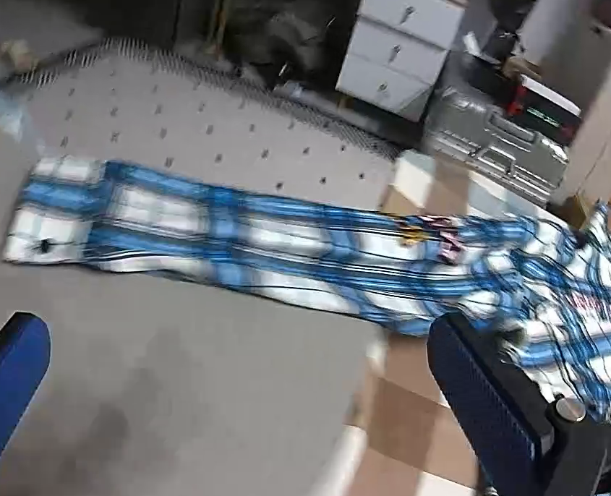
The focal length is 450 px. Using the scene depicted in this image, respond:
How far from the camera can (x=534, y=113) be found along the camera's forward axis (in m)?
1.116

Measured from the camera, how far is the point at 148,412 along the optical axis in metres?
0.211

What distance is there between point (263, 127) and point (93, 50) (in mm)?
778

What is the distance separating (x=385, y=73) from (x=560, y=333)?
4.044 ft

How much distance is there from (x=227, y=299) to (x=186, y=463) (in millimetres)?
110

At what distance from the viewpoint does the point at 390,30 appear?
4.320 ft

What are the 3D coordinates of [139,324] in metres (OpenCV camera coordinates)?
(-0.095, 0.046, 0.244)

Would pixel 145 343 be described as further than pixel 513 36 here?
No

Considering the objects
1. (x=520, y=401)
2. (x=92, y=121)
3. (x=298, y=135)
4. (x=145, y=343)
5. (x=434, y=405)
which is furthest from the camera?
(x=298, y=135)

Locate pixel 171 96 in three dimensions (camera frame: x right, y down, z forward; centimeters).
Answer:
(-43.1, -48.9, 133.7)

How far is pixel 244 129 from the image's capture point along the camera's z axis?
1.315 m

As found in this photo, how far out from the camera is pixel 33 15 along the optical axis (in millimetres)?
1563

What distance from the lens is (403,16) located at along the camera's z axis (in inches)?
50.15

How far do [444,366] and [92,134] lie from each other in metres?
1.202

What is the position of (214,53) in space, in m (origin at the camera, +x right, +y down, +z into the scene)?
(-0.354, -0.778, 1.640)

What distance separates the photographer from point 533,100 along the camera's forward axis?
1.098 m

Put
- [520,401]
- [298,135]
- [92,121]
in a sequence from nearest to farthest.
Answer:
[520,401], [92,121], [298,135]

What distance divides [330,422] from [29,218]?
0.221 m

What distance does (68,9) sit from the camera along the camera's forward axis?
1.600m

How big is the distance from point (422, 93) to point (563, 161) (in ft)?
1.758

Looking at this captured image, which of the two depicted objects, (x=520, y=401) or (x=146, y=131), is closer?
(x=520, y=401)

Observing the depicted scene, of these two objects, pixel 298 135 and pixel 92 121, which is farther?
pixel 298 135

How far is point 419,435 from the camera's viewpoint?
296mm
